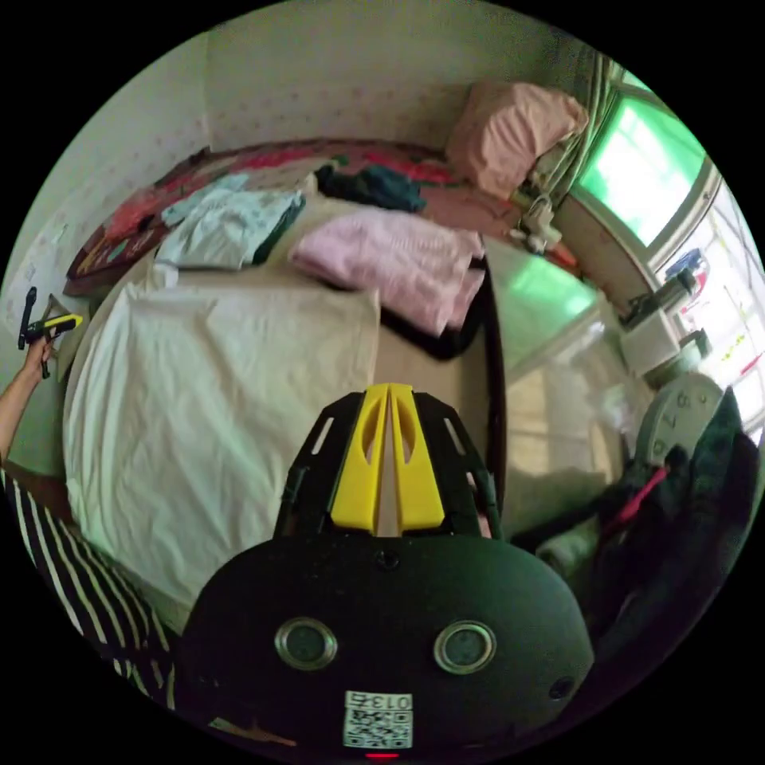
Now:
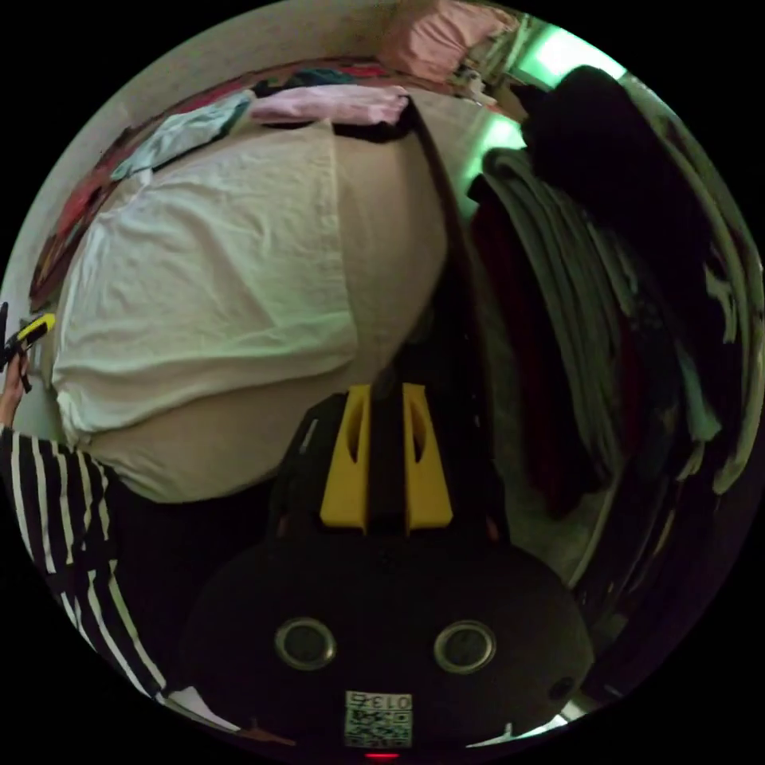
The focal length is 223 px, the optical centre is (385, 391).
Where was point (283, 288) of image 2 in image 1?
hidden
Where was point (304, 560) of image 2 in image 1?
on the gripper
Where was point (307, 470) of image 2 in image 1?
on the gripper
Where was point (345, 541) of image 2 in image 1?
on the gripper
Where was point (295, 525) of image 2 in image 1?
on the gripper
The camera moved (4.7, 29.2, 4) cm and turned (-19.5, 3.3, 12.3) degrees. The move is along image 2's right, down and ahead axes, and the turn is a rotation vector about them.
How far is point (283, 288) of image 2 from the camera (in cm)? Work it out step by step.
Same point in image 1: hidden, so can't triangulate
Depth by eye ≈ 23.2 cm
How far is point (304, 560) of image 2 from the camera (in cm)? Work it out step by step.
Same point in image 1: it moves with the camera, so can't triangulate
Depth by eye ≈ 4.4 cm
